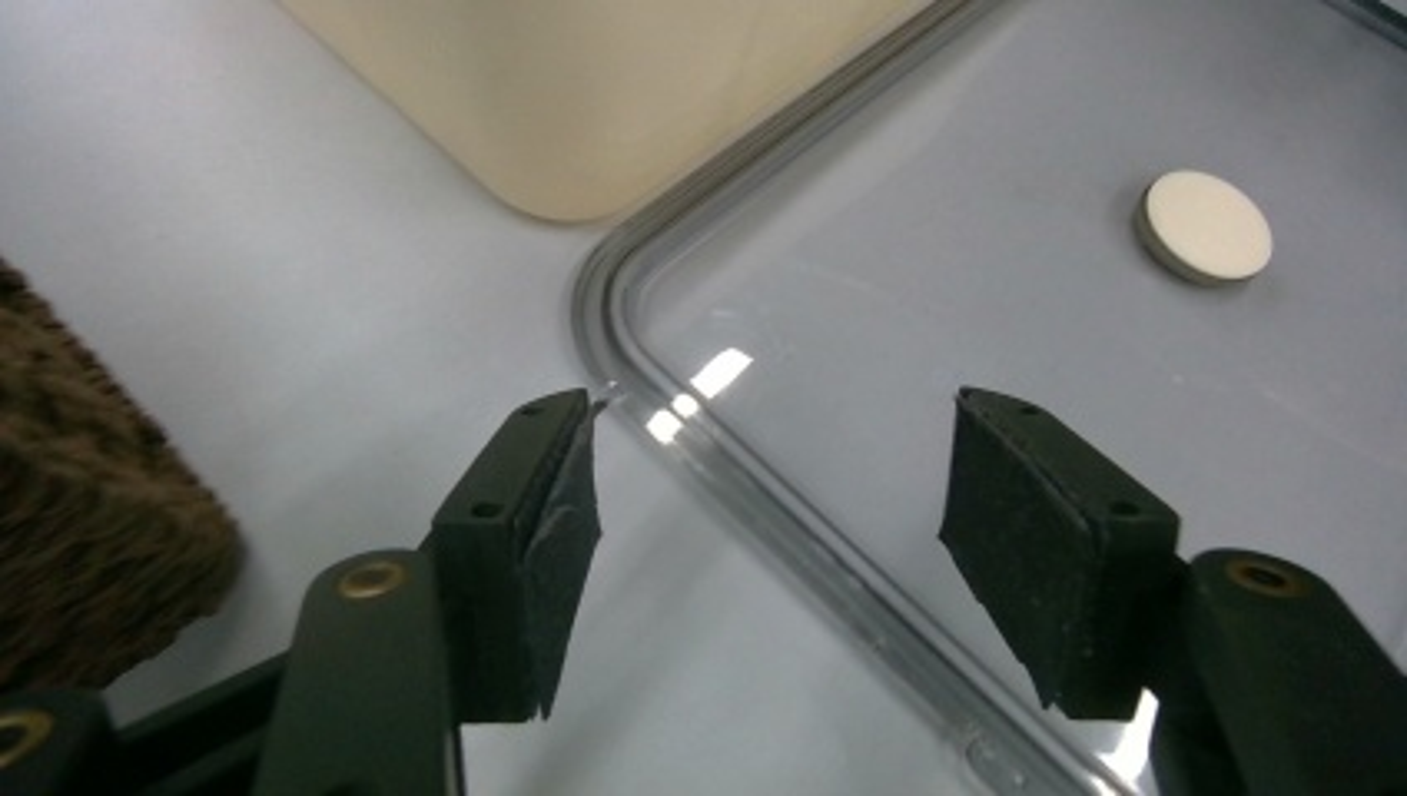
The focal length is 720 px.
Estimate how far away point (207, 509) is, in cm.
12.4
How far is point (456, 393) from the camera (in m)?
0.151
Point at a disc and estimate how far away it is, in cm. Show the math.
Position in the image: (1206, 227)
Edges: (1144, 199), (1268, 261)
Size in the image = √((1268 − 1144)² + (261 − 199)²) = 139 px
Real size ≈ 3.8 cm
Distance from the camera = focal length × real size / size in the image = 720 × 3.8 / 139 = 19.7 cm
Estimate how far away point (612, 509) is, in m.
0.146
